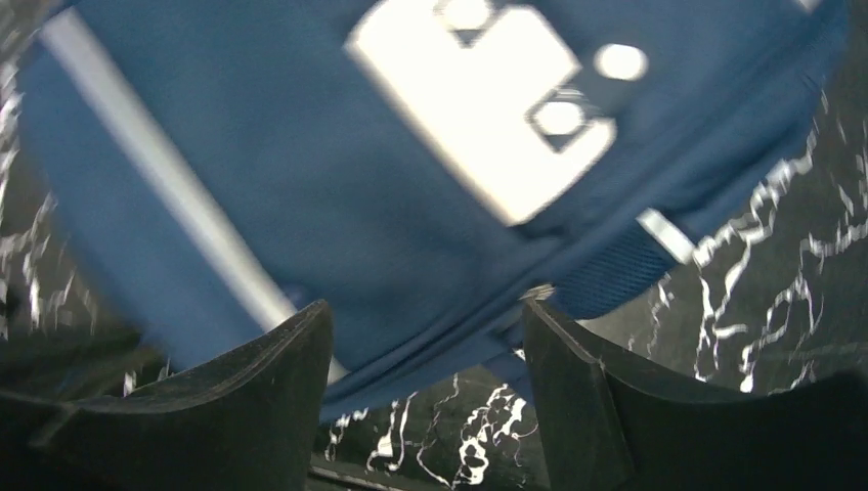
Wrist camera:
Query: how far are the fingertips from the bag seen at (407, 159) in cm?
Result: 8.0 cm.
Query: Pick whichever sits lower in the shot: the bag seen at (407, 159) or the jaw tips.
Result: The jaw tips.
